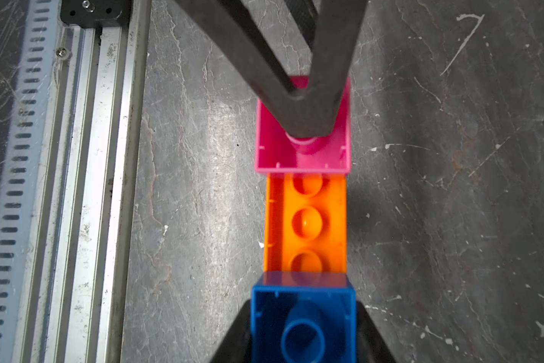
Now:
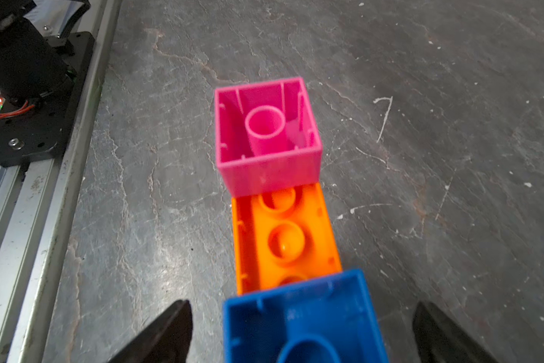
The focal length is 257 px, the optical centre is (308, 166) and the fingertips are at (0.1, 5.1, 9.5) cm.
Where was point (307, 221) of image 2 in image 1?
[328, 205]
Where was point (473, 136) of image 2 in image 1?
out of view
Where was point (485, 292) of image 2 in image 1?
[485, 251]
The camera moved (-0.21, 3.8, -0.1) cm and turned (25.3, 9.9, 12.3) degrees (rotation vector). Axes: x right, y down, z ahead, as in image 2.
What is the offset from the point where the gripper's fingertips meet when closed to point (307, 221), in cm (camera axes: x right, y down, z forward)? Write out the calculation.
Match in image 1: (328, 205)
Lens distortion: small
Corrected for the turn = (328, 205) rotated by (-25.3, -9.9, -12.3) degrees = (306, 337)
Disparity in y = 337 − 221 = 116 px
Pixels from centre = 337 − 166 = 171 px
Depth = (focal length × move down − pixels from centre × move ahead) ÷ disparity = (257 × 3.8 − 171 × (-0.1)) ÷ 116 = (976.6 − (-17.1)) ÷ 116 = 993.7 ÷ 116 = 8.6 cm
Right of the camera = (x − centre x) × depth ÷ focal length = (307 − 308) × 8.6 ÷ 257 = 0.0 cm
Down from the camera = (y − centre y) × depth ÷ focal length = (221 − 166) × 8.6 ÷ 257 = 1.8 cm
From the fingertips = (right, down, depth) − fingertips = (0.0, 1.8, 8.6) − (0.1, 5.1, 9.5) = (-0.1, -3.3, -0.9) cm
Would closing now pinch that exact spot? no
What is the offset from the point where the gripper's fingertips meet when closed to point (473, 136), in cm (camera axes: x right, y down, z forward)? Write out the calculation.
Match in image 1: out of view, so can't triangulate
Depth by eye ≈ 27.2 cm
Right of the camera ≈ 17.6 cm
Down from the camera ≈ -2.9 cm
From the fingertips = (right, down, depth) − fingertips = (17.6, -2.9, 27.2) − (0.1, 5.1, 9.5) = (17.5, -8.0, 17.7) cm
Would closing now pinch that exact spot? no
